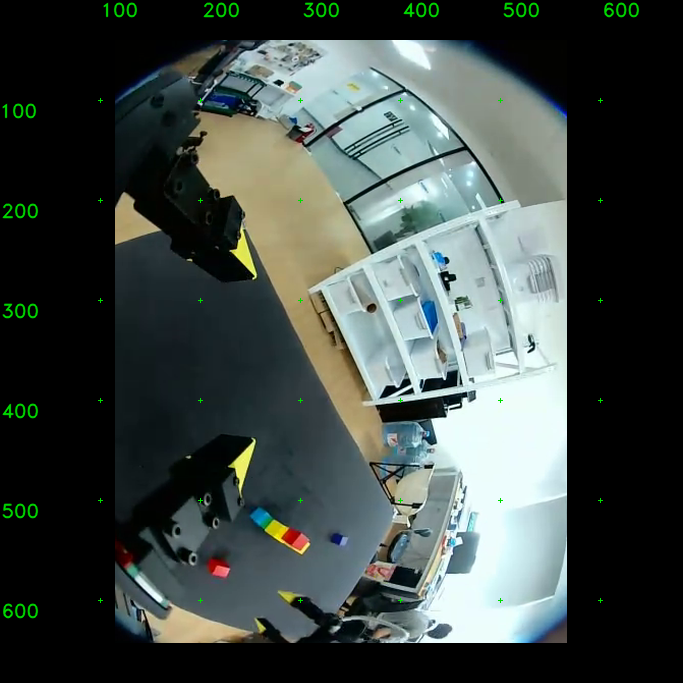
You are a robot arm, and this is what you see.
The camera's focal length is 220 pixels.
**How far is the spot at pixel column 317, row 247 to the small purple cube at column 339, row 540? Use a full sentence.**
The Euclidean distance from the spot at pixel column 317, row 247 to the small purple cube at column 339, row 540 measures 2.14m.

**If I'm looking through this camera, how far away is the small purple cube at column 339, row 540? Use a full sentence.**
The z-distance from the camera to the small purple cube at column 339, row 540 is 0.40m.

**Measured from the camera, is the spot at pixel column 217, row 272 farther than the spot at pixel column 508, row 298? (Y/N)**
N

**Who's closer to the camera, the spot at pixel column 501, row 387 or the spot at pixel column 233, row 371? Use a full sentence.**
When the spot at pixel column 501, row 387 and the spot at pixel column 233, row 371 are compared by distance to the camera, the closer is the spot at pixel column 233, row 371.

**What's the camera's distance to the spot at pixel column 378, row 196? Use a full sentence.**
The picture puts the spot at pixel column 378, row 196 at a depth of 2.48m.

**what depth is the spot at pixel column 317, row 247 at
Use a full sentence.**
The camera is separated from the spot at pixel column 317, row 247 by 1.94m.

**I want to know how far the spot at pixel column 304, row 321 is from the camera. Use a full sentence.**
Judging by eye, the spot at pixel column 304, row 321 is 1.59m from the camera.

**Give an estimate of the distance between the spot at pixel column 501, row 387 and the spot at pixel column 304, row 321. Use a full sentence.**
The estimated distance from the spot at pixel column 304, row 321 to the spot at pixel column 501, row 387 is 2.02m.

